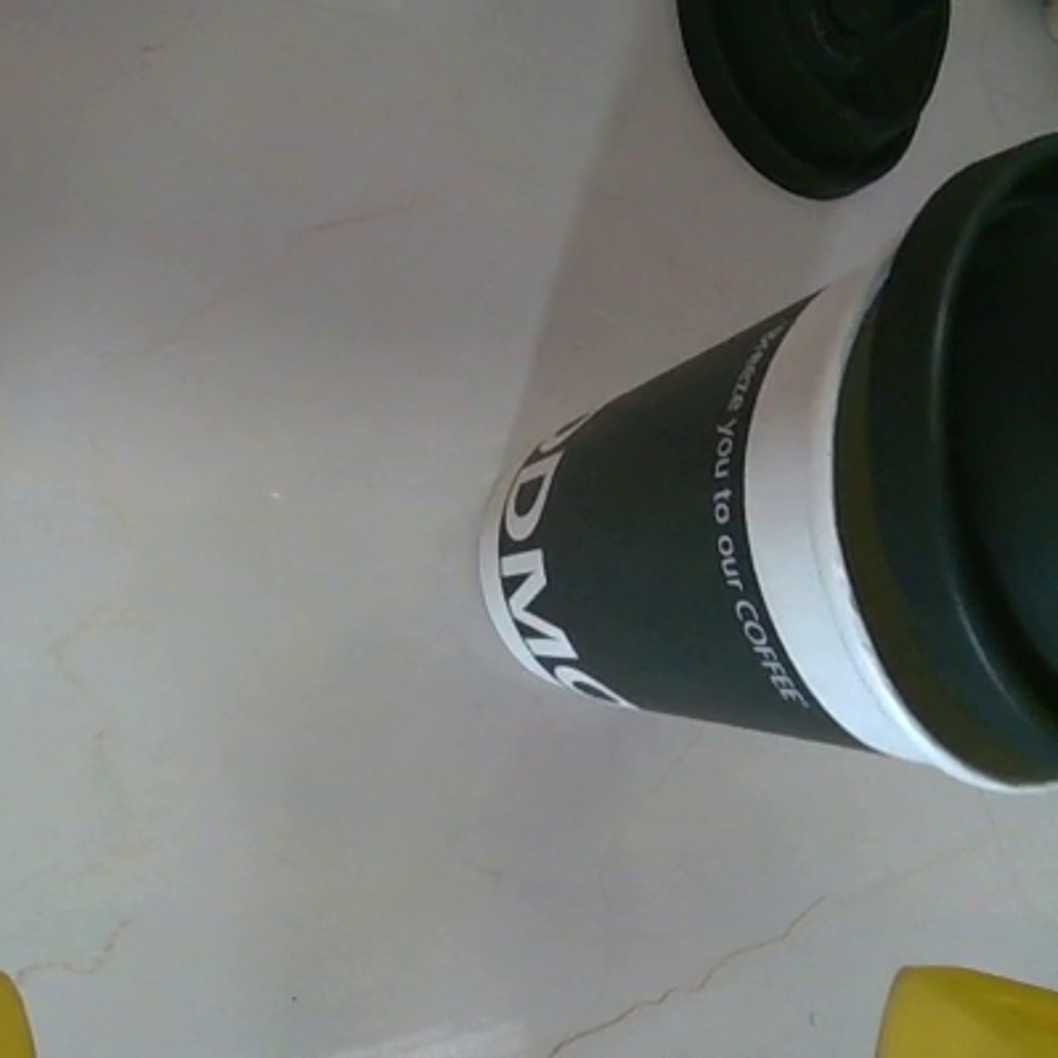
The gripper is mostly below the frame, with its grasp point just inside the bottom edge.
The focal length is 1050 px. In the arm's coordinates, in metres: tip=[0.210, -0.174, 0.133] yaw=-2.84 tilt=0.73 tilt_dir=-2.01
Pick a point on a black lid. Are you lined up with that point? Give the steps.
Black lid: at (815, 86)
Going straight down, the gripper lands at: (127, 861)
Offset right in the image ~ 0.165 m
Offset up in the image ~ 0.185 m
Image right, in the arm's axes = (cos(yaw), sin(yaw)) = (cos(-2.84), sin(-2.84)) = (-0.955, -0.297)
Image up, in the arm's axes = (-sin(yaw), cos(yaw)) = (0.297, -0.955)
Move = offset right * image right + offset up * image up = 0.165 * (-0.955, -0.297) + 0.185 * (0.297, -0.955) = (-0.103, -0.226) m
New position = tip + move = (0.210, -0.174) + (-0.103, -0.226) = (0.107, -0.400) m
Distance to move = sqrt((-0.103)**2 + (-0.226)**2) = 0.248 m
Lined up (within 0.02 m)? 0.248 >= 0.02, so no
